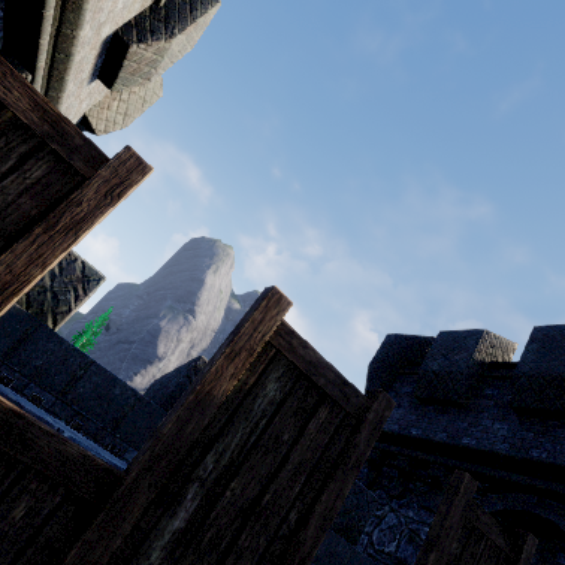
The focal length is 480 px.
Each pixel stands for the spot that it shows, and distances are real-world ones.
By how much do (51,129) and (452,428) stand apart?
9231mm

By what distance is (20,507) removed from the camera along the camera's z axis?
6.92ft

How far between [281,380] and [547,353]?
7.47m

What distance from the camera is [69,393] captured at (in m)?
5.79

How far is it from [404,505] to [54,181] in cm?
956

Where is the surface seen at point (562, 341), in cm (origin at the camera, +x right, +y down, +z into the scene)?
(524, 112, 822)

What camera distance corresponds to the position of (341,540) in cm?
719

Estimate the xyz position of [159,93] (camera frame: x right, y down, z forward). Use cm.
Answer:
(-244, -385, 1061)

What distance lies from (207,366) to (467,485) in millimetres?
2175

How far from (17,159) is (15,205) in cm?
21

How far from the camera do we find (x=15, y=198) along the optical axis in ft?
7.46

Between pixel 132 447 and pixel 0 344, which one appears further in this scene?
pixel 132 447

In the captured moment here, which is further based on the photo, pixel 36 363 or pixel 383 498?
pixel 383 498

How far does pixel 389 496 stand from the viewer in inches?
394

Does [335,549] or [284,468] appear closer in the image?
[284,468]

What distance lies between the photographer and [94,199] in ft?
7.82

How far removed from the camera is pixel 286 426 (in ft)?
8.97

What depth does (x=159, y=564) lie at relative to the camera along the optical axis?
2320 mm

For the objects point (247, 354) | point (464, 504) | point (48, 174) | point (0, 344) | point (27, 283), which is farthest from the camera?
point (0, 344)

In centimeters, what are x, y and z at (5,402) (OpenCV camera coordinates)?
(-112, 51, 212)

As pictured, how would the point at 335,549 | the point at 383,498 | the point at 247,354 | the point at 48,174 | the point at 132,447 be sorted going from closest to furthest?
1. the point at 48,174
2. the point at 247,354
3. the point at 132,447
4. the point at 335,549
5. the point at 383,498

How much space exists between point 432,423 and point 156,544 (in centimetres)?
877

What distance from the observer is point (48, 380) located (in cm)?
571
